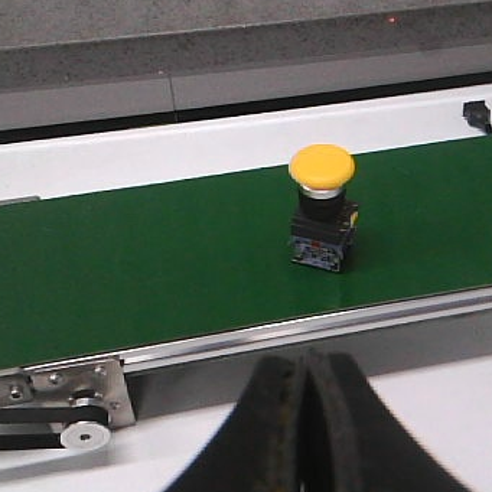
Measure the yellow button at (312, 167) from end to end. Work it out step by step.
Physical size ≈ 3.8 cm
Endpoints: (289, 167), (354, 167)
Size in the image = 354 - 289 = 65 px
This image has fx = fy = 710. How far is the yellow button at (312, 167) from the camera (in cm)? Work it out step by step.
Depth = focal length * physical size / size in the image = 710 * 3.8 / 65 = 41.5 cm
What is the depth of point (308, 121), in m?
0.689
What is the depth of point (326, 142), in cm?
66.4
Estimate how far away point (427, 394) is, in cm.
46.1
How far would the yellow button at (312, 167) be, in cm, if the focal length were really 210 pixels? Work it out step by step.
Depth = focal length * physical size / size in the image = 210 * 3.8 / 65 = 12.3 cm
